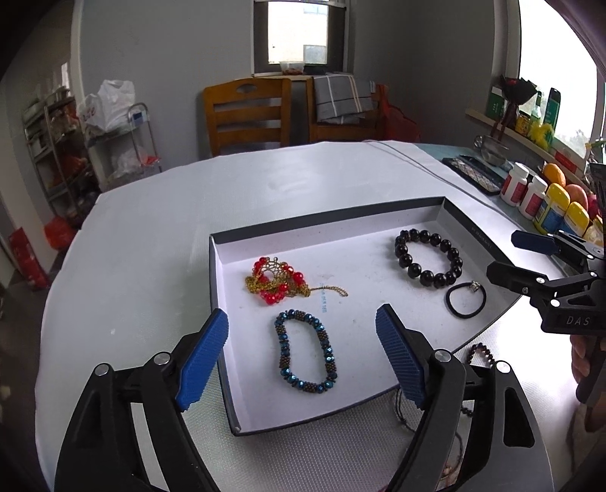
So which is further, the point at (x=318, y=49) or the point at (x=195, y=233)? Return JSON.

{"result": "point at (x=318, y=49)"}

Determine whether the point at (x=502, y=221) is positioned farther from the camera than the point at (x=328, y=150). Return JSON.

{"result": false}

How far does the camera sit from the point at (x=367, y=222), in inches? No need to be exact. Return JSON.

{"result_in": 10}

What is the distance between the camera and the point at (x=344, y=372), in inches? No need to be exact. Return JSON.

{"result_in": 6}

